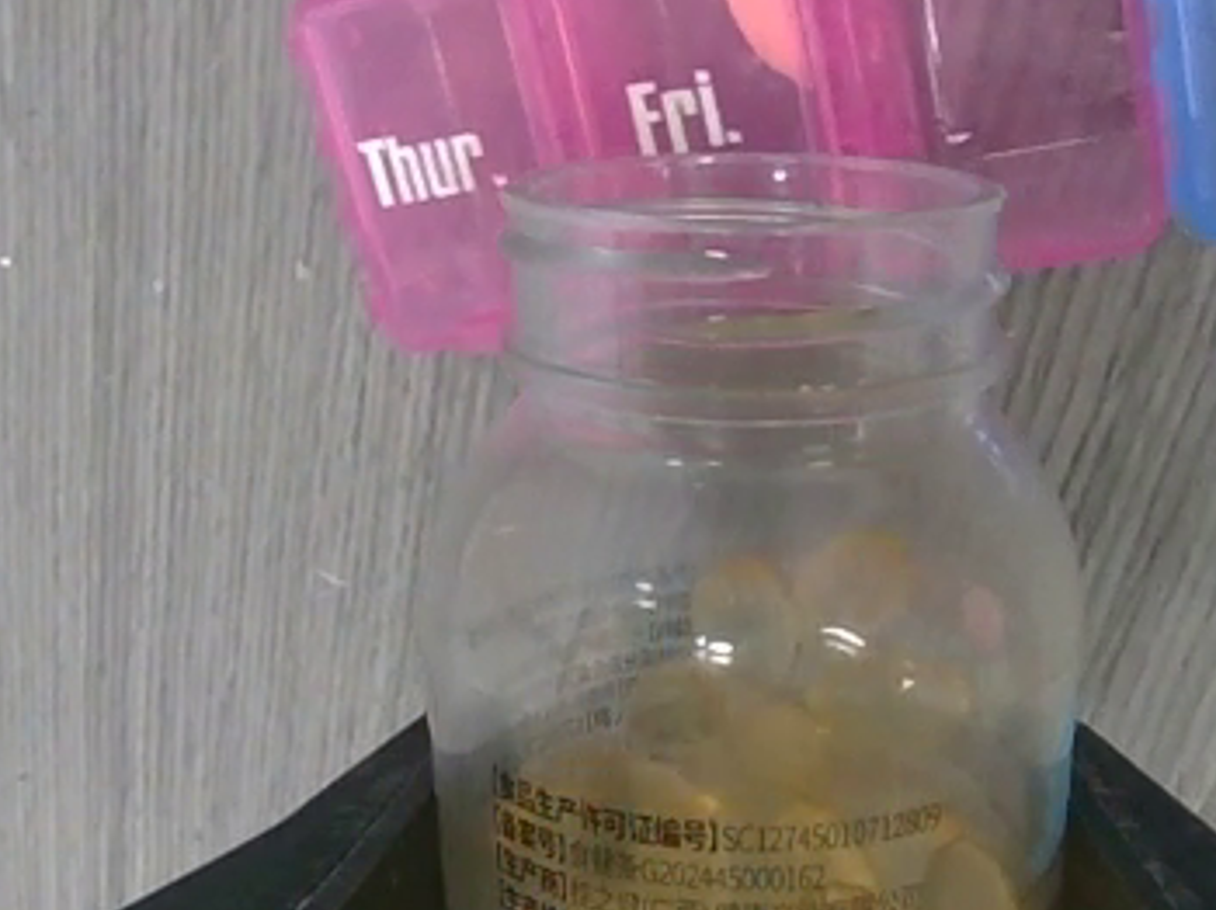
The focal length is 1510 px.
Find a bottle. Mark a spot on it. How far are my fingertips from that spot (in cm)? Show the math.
Where the fingertips would meet: at (741, 734), depth ~ 14.9 cm
Bottle: at (748, 599), depth ~ 9.5 cm
Ahead = object depth - fingertip depth = 9.5 - 14.9 = -5.4 cm
Right of the fingertips ~ 0.2 cm
Down from the fingertips ~ -1.5 cm
Total distance = sqrt(ahead**2 + right**2 + down**2) = sqrt((-5.4)**2 + 0.2**2 + (-1.5)**2) = 5.6 cm
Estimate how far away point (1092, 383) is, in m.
0.163
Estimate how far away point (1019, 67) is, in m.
0.135
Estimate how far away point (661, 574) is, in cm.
9.6
